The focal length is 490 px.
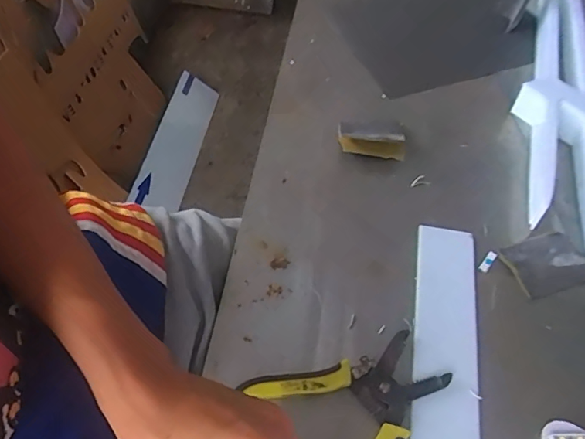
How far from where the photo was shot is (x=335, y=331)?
1.382 ft

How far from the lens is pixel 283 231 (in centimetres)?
49.2

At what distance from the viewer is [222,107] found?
173.9 centimetres

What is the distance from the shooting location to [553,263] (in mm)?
457

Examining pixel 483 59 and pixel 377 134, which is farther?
pixel 483 59

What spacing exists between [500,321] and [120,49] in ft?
5.04

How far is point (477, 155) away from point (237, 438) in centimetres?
44.0

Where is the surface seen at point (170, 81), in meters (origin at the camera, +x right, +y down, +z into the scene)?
(-0.503, -0.567, 1.976)

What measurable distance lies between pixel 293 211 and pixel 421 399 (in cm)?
21.6

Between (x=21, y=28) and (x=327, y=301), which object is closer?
(x=327, y=301)

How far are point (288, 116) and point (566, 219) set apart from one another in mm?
306

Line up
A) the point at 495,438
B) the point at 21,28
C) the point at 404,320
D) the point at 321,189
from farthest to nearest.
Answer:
the point at 21,28, the point at 321,189, the point at 404,320, the point at 495,438

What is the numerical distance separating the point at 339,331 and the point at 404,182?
7.40 inches

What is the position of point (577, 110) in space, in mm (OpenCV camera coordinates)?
(296, -114, 533)

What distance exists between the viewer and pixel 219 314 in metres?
0.43

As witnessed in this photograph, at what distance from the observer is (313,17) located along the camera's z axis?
0.69 metres

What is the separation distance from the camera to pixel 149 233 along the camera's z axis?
432 mm

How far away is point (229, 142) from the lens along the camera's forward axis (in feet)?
5.37

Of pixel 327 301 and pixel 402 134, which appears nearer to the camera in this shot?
pixel 327 301

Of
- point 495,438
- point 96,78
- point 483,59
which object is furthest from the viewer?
point 96,78

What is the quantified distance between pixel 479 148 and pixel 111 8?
56.51 inches

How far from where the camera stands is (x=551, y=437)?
37.1 cm

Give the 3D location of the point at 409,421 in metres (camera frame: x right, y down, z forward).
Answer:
(0.087, 0.152, 0.375)
